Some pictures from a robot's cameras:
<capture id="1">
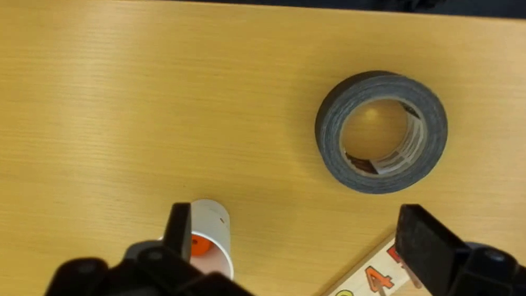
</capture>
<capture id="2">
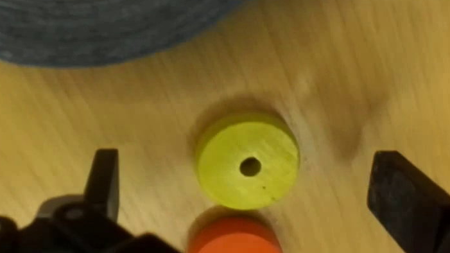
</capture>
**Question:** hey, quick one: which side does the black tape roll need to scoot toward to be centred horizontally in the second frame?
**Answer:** right

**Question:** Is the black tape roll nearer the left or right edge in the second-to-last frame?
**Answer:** right

